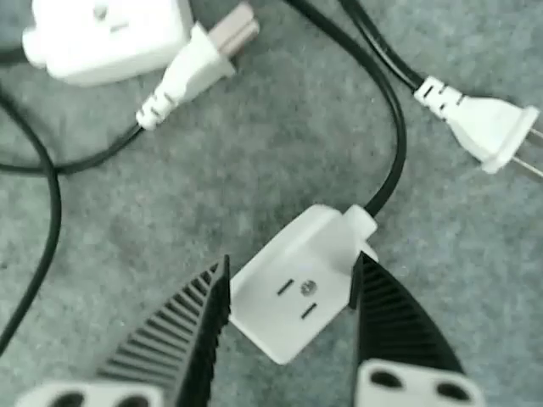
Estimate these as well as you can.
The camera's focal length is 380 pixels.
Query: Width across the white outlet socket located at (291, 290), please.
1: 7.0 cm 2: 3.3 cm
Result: 2
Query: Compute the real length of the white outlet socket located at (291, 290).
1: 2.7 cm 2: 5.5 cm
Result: 2
